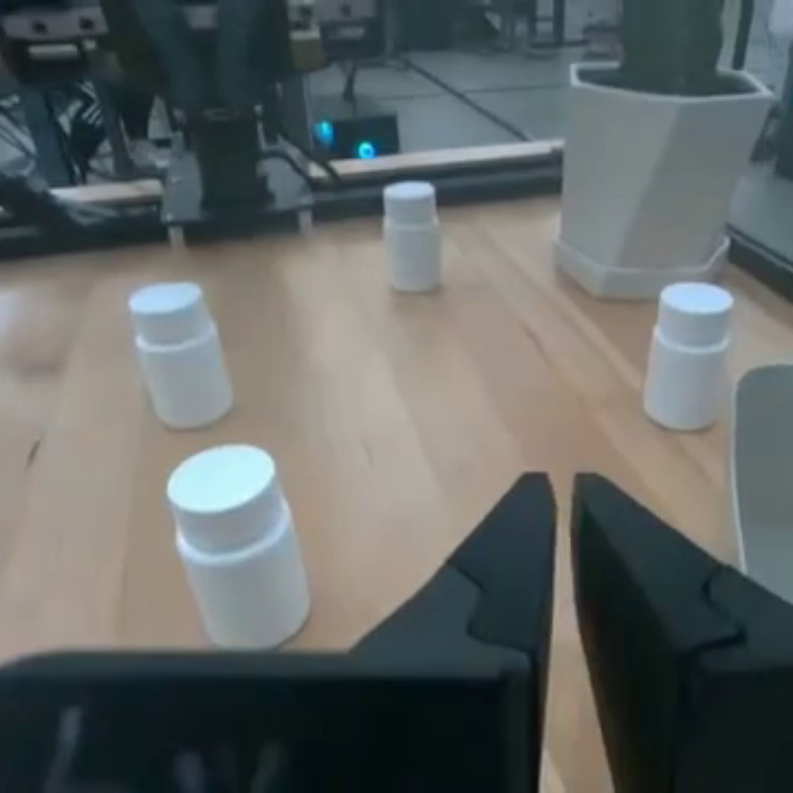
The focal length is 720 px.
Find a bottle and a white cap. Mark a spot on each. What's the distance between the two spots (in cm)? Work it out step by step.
Bottle: pixel (239, 542), depth ≈ 24.2 cm
White cap: pixel (170, 311), depth ≈ 35.1 cm
Offset in the image plane ≈ 11.7 cm
Depth offset = 35.1 - 24.2 = 10.9 cm
Total distance = sqrt(offset in the image plane^2 + depth offset^2) = sqrt(11.7^2 + 10.9^2) = 16.0 cm
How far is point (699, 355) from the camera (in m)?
0.361
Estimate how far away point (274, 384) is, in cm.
42.3
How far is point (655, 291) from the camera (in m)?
0.511
